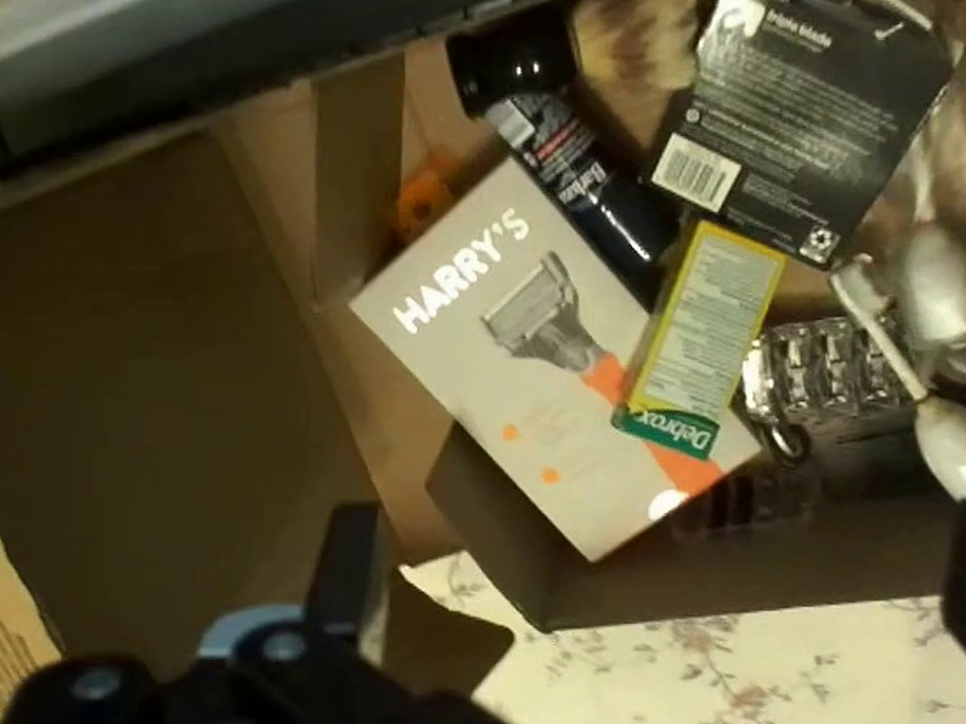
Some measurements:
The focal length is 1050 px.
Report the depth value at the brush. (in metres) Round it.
Roughly 0.43 m from the viewpoint.
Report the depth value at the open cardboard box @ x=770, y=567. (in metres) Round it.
Roughly 0.50 m from the viewpoint.
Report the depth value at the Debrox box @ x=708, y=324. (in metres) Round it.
Roughly 0.48 m from the viewpoint.
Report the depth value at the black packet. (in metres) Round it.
Roughly 0.43 m from the viewpoint.
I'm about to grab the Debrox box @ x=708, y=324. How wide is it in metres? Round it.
Something like 0.05 m.
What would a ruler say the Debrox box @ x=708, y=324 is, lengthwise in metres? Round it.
Estimated 0.10 m.
